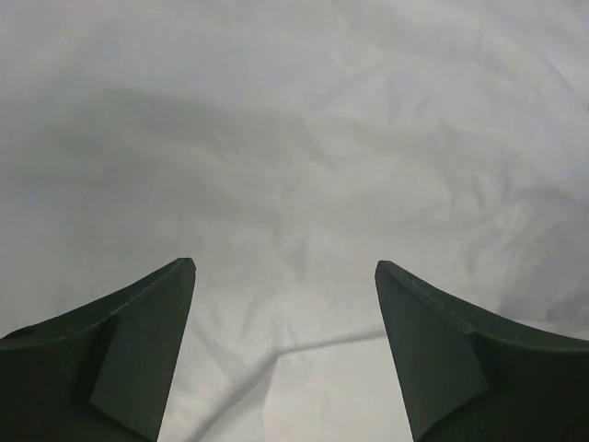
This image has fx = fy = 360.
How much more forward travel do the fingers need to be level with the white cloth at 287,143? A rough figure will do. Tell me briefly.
The approach-axis offset between the TCP and the white cloth at 287,143 is 0.13 m.
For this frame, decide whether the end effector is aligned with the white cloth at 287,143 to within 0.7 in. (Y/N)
N
